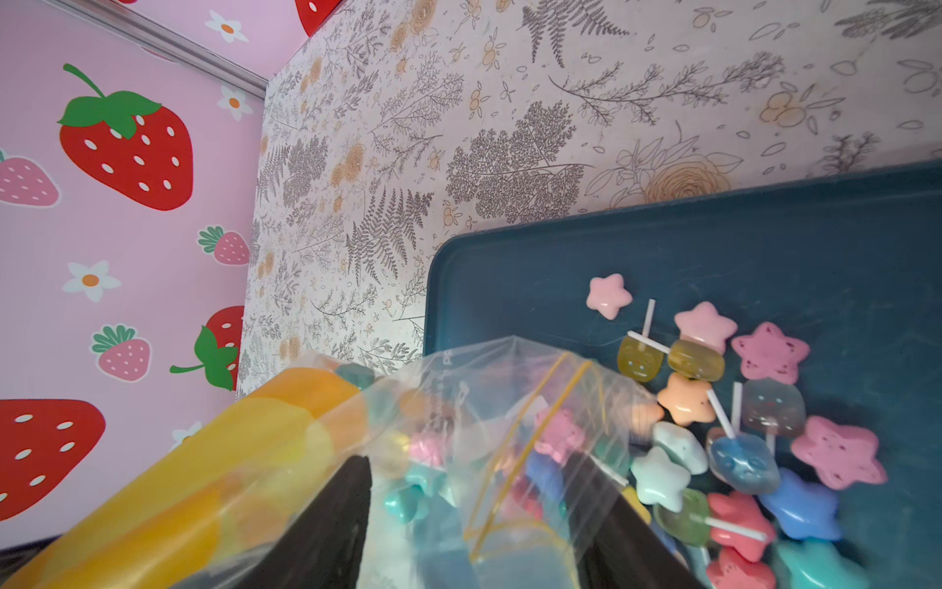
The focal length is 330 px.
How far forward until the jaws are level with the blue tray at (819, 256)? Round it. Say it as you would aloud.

Seven centimetres

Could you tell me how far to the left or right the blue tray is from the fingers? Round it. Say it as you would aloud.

Right: fifteen centimetres

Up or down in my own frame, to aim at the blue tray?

Up

